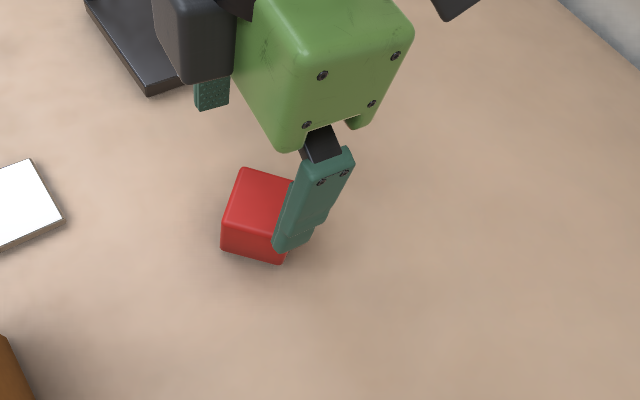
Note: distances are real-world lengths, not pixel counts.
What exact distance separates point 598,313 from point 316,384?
26.1 centimetres

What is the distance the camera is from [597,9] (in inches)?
23.75

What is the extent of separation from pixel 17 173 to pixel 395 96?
341mm

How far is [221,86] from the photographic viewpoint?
0.921 ft

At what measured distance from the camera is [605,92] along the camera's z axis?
53.6 centimetres

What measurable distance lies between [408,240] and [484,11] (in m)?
0.372

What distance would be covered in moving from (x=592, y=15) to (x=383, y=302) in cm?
55.9

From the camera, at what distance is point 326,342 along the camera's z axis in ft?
1.013

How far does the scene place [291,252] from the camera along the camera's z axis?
33.6 cm

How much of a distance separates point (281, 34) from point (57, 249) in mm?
255

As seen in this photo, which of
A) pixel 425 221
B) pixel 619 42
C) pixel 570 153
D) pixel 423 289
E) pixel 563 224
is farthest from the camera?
pixel 619 42

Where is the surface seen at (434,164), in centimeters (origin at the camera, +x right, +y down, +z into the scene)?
(11.1, -3.4, 41.4)

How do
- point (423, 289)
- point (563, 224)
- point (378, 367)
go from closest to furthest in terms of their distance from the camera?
point (378, 367)
point (423, 289)
point (563, 224)

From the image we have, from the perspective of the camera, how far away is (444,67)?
0.488 m

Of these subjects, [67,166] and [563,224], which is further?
[563,224]

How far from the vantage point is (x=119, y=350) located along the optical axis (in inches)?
10.88

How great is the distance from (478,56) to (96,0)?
0.415 m

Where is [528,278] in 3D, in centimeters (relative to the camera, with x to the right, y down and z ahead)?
(18.4, 6.9, 37.5)

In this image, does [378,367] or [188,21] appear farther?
[378,367]

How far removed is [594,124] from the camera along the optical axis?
0.500 metres

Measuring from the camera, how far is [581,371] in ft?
1.128

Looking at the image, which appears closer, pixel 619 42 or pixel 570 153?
pixel 570 153

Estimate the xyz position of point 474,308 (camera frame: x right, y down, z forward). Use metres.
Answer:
(0.127, 0.089, 0.349)
